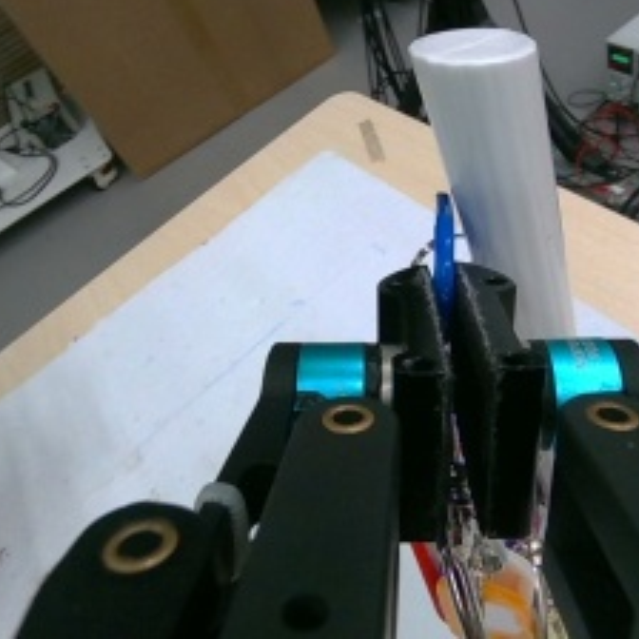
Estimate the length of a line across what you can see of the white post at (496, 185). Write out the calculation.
Real size ≈ 1.8 cm
Edge pixels: (452, 192), (553, 177)
Size in pixels = √((553 - 452)² + (192 - 177)²) = 102 px
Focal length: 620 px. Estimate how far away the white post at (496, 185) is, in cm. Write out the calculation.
Depth = focal length × real size / size in pixels = 620 × 1.8 / 102 = 10.9 cm
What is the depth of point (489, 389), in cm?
8.2
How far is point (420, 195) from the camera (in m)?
0.48
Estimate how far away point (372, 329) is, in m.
0.40
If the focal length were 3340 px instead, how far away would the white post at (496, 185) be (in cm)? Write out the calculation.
Depth = focal length × real size / size in pixels = 3340 × 1.8 / 102 = 58.9 cm
